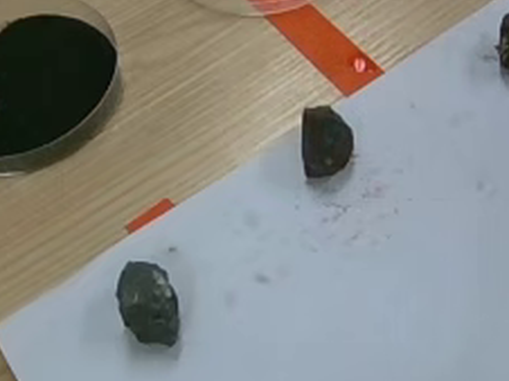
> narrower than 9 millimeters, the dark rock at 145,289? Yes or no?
no
